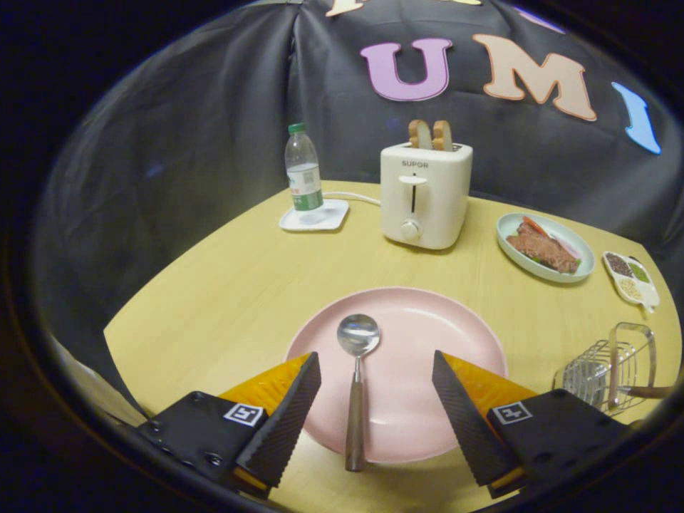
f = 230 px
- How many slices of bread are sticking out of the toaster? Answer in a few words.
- Two slices
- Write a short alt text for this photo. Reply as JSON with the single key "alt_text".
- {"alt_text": "A gripper reaching over a yellow table set with tableware, food and a kitchen appliance, in front of a dark cloth backdrop."}
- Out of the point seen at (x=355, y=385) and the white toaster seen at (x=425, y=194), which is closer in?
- The point seen at (x=355, y=385)
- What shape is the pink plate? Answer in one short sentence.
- The pink plate is round.
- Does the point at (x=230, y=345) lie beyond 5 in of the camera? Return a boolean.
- True
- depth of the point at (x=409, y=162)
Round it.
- 11 in
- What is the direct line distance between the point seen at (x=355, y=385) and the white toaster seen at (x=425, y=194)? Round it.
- 11 in
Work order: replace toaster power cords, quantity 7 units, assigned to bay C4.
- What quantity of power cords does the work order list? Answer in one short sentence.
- The work order lists 7 units.
